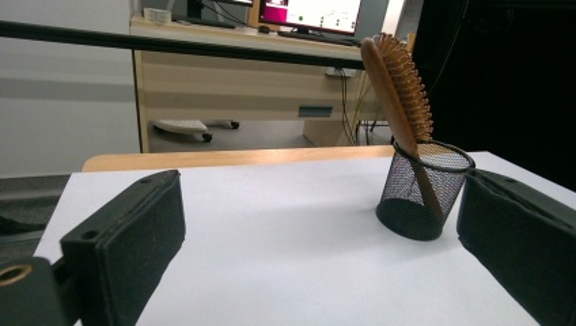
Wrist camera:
1. The spot at [180, 136] is less than 100 centimetres from camera, true? True or false?
False.
2. closer one? the spot at [30, 190] / the spot at [209, 143]
The spot at [30, 190].
3. Tell me: the spot at [462, 118] or the spot at [36, 144], which is nearer the camera?
The spot at [36, 144].
4. Of the spot at [356, 261] and the spot at [435, 155], which sits deeper in the scene?
The spot at [435, 155].
5. The spot at [435, 155] from the spot at [30, 190], distance (cm)?
161 centimetres.
6. How far are the spot at [209, 143] and the spot at [180, 136] from each other (cm)?
22 centimetres.
